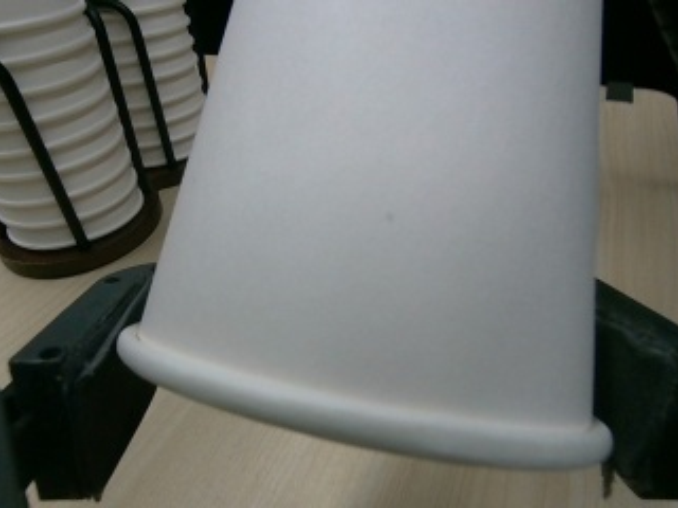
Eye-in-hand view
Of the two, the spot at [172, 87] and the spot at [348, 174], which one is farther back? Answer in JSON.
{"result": "spot at [172, 87]"}
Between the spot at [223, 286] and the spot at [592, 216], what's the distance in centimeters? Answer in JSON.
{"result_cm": 5.6}
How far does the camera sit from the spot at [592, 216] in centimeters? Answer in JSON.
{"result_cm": 7.2}
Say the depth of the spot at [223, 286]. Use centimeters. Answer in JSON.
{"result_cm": 6.3}
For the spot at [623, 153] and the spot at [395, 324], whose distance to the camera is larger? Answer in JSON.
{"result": "spot at [623, 153]"}
